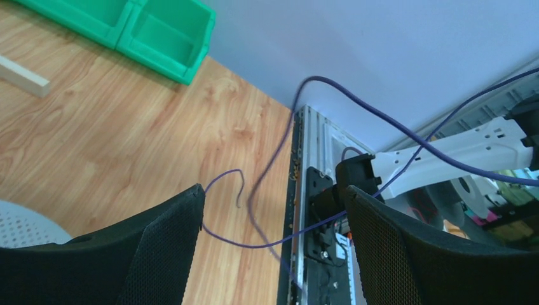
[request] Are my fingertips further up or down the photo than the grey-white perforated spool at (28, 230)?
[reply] up
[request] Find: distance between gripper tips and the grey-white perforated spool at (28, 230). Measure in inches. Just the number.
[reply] 8.4
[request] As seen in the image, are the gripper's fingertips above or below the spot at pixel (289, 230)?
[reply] above
